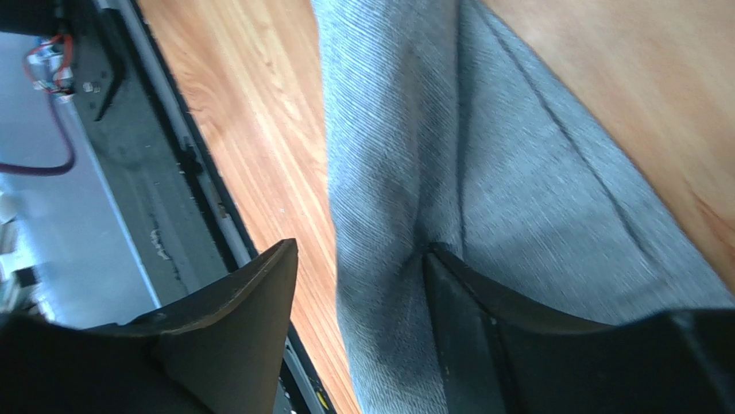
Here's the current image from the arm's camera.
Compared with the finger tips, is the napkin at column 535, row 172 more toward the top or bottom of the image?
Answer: top
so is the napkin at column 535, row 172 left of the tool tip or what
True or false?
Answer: false
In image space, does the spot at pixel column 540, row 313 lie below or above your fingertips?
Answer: below
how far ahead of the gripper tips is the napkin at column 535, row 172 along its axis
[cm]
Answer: 0.9cm
